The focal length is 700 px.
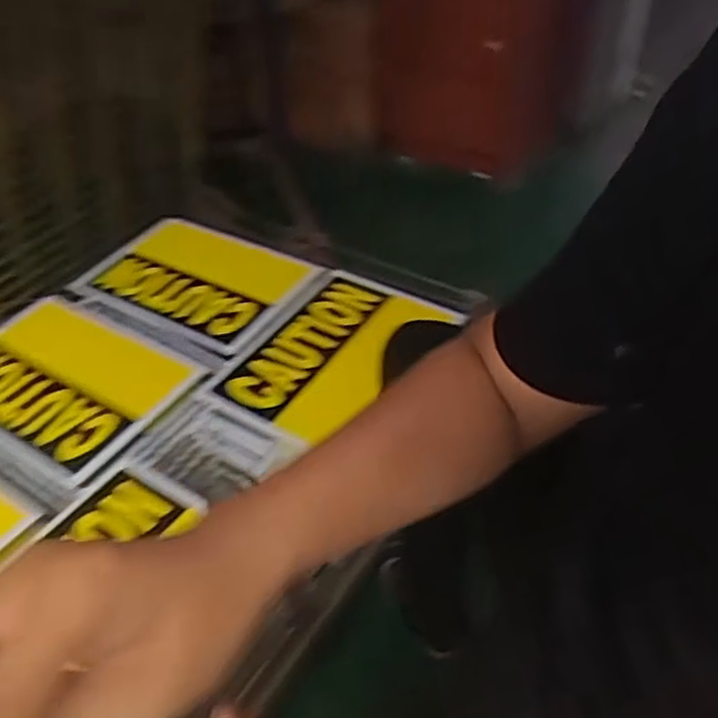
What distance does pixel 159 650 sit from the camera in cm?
23.0

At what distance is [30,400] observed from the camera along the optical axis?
993 mm

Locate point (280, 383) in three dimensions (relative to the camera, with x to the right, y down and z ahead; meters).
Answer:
(-0.115, 0.035, 1.022)

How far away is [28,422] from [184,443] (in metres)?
0.212

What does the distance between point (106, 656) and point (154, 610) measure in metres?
0.019

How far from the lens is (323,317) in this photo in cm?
111.9

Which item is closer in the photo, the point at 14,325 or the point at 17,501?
the point at 17,501

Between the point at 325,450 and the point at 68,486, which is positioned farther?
the point at 68,486

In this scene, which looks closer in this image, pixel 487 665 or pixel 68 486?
pixel 487 665

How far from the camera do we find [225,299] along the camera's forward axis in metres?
1.160

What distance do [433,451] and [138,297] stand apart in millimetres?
907

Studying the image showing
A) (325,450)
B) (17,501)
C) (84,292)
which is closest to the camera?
(325,450)

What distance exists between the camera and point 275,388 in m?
1.016

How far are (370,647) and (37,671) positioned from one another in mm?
320

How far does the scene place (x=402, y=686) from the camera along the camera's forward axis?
47.4 centimetres

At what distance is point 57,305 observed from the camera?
1.145 metres

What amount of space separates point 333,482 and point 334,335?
771 millimetres

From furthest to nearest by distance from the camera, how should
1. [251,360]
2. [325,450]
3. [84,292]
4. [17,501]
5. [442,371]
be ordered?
1. [84,292]
2. [251,360]
3. [17,501]
4. [442,371]
5. [325,450]

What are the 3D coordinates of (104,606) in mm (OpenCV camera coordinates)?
(-78, 76, 216)

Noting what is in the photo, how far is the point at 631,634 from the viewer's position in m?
0.477

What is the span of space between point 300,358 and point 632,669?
68.8 centimetres

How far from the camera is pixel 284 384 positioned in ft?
3.352

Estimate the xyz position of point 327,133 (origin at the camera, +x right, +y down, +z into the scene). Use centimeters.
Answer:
(-9.1, -65.4, 203.4)
